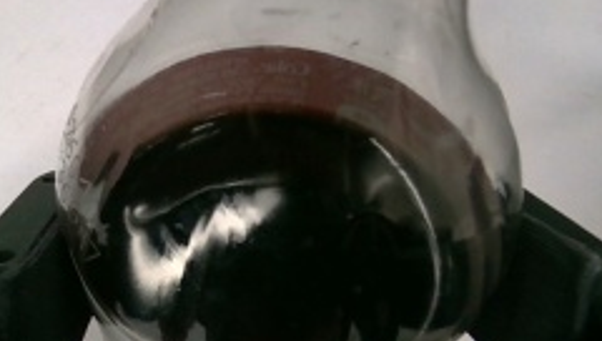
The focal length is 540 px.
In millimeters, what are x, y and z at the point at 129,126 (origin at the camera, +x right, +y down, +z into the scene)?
(-23, -6, 71)

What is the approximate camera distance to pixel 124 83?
7.2cm

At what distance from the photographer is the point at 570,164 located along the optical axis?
0.827 feet

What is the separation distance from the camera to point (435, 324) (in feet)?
0.251

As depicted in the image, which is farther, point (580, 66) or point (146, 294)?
point (580, 66)

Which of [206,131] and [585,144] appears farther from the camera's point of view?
[585,144]

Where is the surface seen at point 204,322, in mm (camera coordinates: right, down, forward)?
(-13, 20, 69)

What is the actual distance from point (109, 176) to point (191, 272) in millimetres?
18

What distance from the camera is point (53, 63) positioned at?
0.835 feet

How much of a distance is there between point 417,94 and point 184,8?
0.031 m

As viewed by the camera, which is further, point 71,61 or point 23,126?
point 71,61

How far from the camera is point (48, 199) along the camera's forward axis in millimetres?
88

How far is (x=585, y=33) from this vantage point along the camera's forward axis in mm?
314

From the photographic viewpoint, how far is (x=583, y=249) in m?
0.083

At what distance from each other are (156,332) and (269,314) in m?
0.016

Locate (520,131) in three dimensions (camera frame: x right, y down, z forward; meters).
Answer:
(0.098, -0.017, 0.261)

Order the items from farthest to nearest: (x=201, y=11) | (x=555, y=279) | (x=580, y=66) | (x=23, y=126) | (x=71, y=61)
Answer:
(x=580, y=66)
(x=71, y=61)
(x=23, y=126)
(x=555, y=279)
(x=201, y=11)

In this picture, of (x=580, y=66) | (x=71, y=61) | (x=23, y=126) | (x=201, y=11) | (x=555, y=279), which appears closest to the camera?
(x=201, y=11)

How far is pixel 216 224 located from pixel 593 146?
23.8cm

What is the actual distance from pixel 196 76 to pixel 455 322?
0.161 ft

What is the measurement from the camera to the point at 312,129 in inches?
2.72

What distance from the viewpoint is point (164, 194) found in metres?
0.070
